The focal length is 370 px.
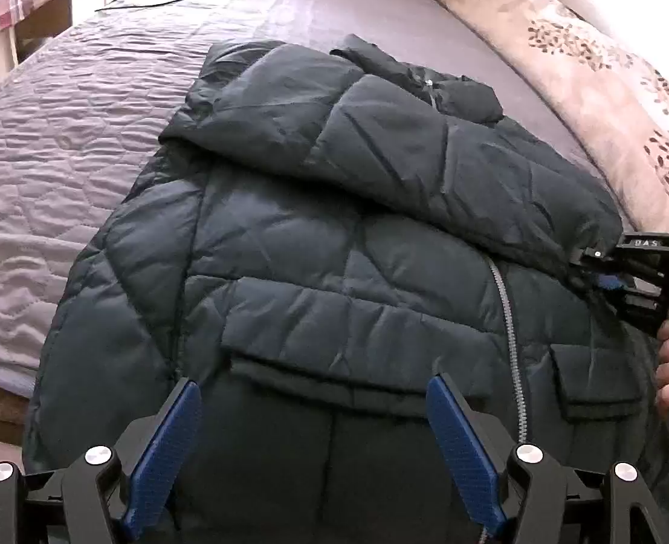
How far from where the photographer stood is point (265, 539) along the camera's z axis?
0.139 meters

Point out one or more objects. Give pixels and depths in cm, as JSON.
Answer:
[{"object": "bed", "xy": [35, 157], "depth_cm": 24.3}]

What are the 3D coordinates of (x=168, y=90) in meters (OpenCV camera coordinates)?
(-0.177, -0.200, 0.339)

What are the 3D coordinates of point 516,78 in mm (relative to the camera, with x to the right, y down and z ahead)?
(492, -525, 811)

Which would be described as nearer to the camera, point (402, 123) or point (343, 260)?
point (343, 260)

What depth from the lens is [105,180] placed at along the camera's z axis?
24.8 cm

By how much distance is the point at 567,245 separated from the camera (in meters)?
0.298

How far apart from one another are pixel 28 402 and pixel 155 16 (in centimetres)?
66.6

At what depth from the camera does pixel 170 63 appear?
0.381m

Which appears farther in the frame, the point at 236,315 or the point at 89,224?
the point at 89,224

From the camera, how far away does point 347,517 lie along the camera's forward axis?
153mm

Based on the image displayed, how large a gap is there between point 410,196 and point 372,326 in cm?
10.8

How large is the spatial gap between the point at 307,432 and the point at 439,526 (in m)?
0.096

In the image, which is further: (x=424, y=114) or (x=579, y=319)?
(x=424, y=114)

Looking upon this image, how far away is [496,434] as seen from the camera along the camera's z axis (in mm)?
81

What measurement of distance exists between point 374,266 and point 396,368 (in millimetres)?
66

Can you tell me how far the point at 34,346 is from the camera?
16.0 centimetres

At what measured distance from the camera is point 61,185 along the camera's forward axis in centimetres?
23.2
